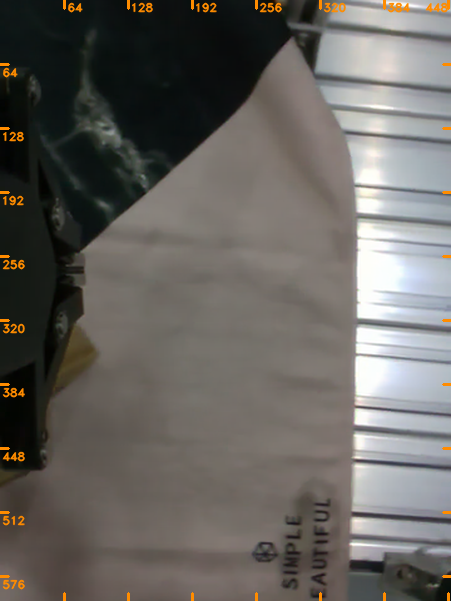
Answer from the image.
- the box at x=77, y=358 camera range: 391 millimetres
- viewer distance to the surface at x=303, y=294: 413 millimetres
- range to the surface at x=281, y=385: 415 millimetres
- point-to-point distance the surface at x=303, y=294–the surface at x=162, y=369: 117 millimetres
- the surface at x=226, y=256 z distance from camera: 411 millimetres
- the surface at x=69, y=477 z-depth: 410 millimetres
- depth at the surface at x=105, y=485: 411 millimetres
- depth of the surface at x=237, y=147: 409 millimetres
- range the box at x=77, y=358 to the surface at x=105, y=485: 95 millimetres
